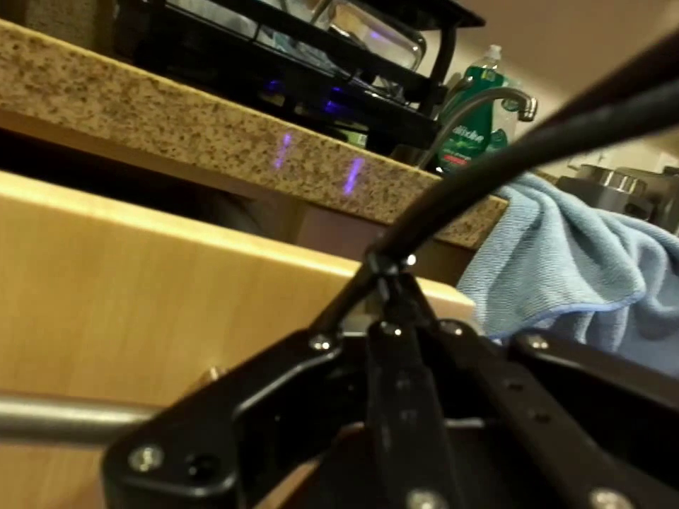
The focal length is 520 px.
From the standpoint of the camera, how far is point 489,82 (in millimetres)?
978

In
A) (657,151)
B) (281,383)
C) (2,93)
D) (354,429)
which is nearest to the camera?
(281,383)

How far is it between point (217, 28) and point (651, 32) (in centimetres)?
120.4

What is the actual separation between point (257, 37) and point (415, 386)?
35.6cm

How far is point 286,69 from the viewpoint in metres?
0.39

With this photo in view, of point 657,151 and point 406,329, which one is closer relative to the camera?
point 406,329

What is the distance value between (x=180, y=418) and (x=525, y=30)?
1.18m

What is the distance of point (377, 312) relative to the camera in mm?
148

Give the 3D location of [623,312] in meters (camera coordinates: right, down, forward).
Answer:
(0.229, 0.047, 0.440)

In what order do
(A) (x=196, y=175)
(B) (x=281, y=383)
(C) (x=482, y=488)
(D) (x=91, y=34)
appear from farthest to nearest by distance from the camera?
(D) (x=91, y=34)
(A) (x=196, y=175)
(B) (x=281, y=383)
(C) (x=482, y=488)

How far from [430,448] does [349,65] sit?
391 mm

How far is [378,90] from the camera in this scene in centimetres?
45.1

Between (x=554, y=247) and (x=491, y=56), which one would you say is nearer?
(x=554, y=247)

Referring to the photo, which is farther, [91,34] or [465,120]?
[465,120]

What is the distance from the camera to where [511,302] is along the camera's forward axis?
0.37 m

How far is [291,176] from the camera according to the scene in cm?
30.5

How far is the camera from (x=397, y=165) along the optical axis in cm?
33.1

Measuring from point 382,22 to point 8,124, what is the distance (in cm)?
30.4

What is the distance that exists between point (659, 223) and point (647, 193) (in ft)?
0.25

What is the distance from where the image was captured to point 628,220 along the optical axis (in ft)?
1.51

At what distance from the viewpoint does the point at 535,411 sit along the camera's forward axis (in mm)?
93

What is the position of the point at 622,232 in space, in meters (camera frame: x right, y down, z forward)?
(0.226, -0.018, 0.435)

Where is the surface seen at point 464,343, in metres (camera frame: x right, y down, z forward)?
(0.029, 0.021, 0.123)
